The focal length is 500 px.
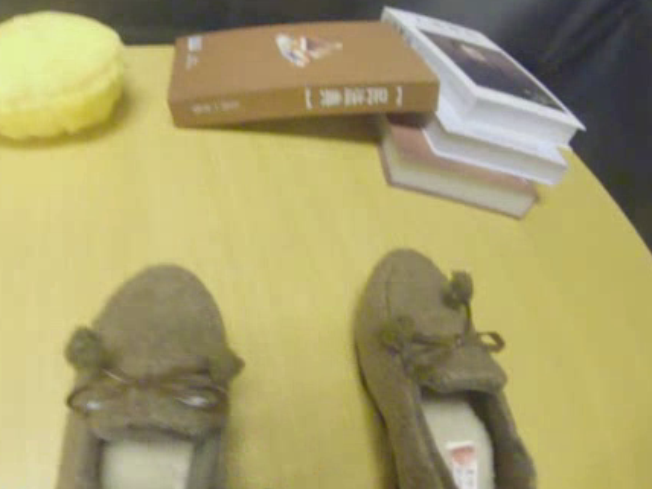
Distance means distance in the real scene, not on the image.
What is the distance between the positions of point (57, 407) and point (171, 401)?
99mm

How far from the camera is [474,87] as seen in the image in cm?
48.9

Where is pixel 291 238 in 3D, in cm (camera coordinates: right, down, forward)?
(-2.7, -0.6, 40.4)

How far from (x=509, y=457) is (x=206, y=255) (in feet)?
0.860

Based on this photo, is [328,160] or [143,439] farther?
[328,160]

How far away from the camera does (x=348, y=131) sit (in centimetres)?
54.8

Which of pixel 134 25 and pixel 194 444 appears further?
pixel 134 25

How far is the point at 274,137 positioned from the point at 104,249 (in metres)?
0.232

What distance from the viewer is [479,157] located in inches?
19.72

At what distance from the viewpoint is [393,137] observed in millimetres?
493

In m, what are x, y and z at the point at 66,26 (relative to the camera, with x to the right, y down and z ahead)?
(-0.223, -0.253, 0.393)

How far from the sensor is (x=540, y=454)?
0.327m

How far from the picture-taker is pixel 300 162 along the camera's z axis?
0.481m

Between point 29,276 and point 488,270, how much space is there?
388 mm

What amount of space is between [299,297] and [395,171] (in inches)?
7.85

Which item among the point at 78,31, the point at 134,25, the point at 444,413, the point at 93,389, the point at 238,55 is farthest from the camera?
the point at 134,25

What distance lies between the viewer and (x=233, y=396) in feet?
0.946

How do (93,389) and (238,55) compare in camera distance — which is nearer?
(93,389)

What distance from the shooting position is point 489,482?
0.793ft

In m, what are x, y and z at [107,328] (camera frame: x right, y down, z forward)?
(-0.110, 0.048, 0.232)

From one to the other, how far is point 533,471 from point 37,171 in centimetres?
45.4

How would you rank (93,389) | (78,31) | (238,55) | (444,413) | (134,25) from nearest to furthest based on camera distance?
(93,389) → (444,413) → (78,31) → (238,55) → (134,25)

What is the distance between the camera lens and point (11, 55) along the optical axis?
35.6 centimetres
